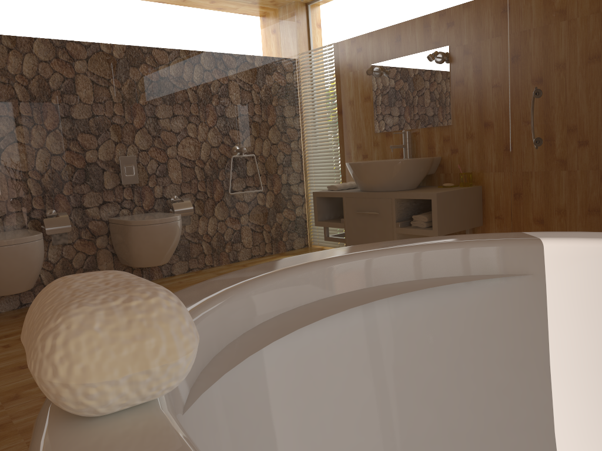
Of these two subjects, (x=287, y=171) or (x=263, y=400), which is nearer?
(x=263, y=400)

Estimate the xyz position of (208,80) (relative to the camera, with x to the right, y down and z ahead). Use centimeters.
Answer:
(-72, -114, 409)

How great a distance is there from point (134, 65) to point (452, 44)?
86.9 inches

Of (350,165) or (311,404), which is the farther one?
(350,165)

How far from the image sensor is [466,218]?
11.0ft

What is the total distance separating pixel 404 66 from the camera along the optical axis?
3780 millimetres

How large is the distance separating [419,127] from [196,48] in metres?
1.80

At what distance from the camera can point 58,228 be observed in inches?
130

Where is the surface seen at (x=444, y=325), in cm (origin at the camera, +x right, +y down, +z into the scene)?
(23, 16, 83)

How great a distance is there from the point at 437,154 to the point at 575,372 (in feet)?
9.90

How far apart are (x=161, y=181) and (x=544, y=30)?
2.69 meters

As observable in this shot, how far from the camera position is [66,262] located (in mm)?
3495

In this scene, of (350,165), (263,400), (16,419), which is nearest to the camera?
(263,400)

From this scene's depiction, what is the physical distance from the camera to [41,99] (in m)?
3.34

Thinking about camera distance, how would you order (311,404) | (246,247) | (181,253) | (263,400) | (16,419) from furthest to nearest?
(246,247), (181,253), (16,419), (311,404), (263,400)

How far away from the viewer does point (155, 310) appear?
0.33m

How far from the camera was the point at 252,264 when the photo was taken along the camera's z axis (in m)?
4.25

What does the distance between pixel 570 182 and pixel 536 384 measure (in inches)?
75.7

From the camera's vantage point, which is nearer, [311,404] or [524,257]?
[311,404]

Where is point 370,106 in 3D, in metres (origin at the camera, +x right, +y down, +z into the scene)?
(0.54, -0.93, 4.09)

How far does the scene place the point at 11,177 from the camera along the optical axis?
128 inches

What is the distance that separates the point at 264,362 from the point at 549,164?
2210 millimetres

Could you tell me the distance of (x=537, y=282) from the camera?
81 centimetres
